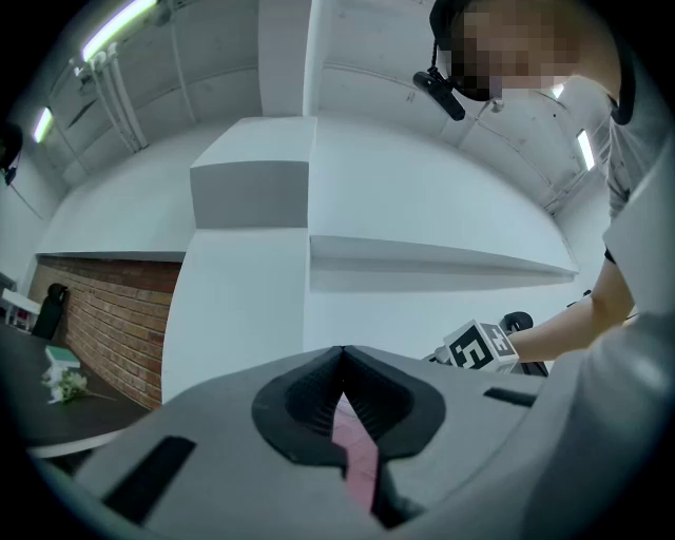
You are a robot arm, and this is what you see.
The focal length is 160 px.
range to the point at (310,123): 58.8 centimeters
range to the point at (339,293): 62.3 centimeters
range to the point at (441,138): 139.3 centimeters
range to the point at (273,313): 37.6 centimeters
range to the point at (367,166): 78.5 centimeters
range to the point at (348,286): 64.2 centimeters
